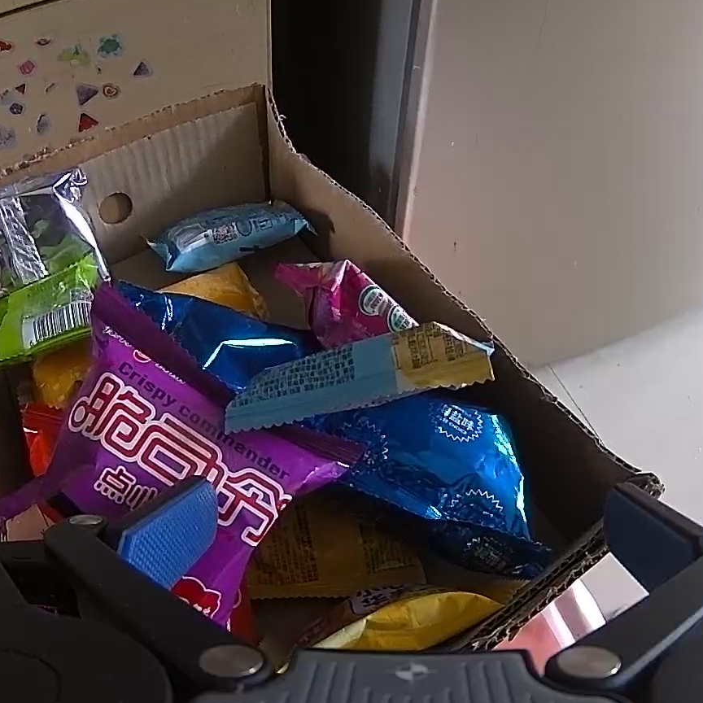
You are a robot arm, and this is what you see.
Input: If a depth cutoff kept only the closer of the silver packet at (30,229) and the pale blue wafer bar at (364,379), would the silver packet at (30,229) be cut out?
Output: yes
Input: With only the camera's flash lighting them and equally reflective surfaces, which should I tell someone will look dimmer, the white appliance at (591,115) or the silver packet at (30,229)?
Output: the white appliance
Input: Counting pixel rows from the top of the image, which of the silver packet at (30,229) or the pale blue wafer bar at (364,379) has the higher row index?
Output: the pale blue wafer bar
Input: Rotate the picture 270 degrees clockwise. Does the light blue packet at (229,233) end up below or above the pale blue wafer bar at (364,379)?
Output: below
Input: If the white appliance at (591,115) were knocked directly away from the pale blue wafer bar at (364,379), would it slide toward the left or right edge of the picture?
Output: right
